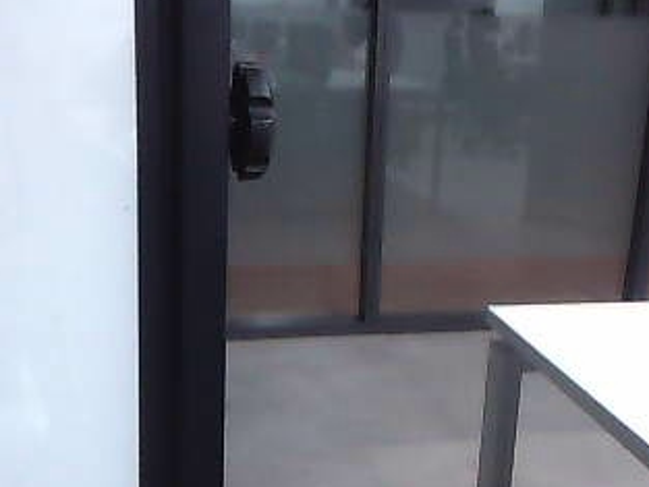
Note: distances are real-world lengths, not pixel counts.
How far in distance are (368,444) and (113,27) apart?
7.187 ft

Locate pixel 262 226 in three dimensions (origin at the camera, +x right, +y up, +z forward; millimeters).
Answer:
(-206, 54, 3136)

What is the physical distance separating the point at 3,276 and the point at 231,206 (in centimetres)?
269.7

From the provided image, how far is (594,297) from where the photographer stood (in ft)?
11.514

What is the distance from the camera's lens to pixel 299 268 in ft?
10.501

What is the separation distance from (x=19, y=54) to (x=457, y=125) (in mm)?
2926

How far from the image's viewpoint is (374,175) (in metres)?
3.171

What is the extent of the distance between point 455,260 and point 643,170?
75.7 centimetres

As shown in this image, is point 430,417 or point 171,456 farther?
point 430,417

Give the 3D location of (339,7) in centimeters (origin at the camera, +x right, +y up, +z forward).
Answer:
(4.6, 74.3, 304.4)

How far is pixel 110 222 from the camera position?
1.341 ft

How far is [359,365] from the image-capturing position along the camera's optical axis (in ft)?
9.957

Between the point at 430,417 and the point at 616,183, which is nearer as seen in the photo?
the point at 430,417

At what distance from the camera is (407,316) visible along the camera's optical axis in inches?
131.55

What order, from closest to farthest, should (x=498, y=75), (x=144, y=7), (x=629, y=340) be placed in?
(x=144, y=7)
(x=629, y=340)
(x=498, y=75)

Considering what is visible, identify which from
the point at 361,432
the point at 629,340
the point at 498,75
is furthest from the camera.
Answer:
the point at 498,75

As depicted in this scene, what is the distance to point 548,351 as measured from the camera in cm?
113.3

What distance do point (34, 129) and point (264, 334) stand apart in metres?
2.866

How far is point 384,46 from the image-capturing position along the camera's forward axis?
10.138 feet

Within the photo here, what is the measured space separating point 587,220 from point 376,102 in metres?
0.922

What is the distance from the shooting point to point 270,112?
0.401 metres

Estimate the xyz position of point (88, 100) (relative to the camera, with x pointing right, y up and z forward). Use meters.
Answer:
(-0.096, 0.058, 0.388)

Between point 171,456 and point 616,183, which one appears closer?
point 171,456
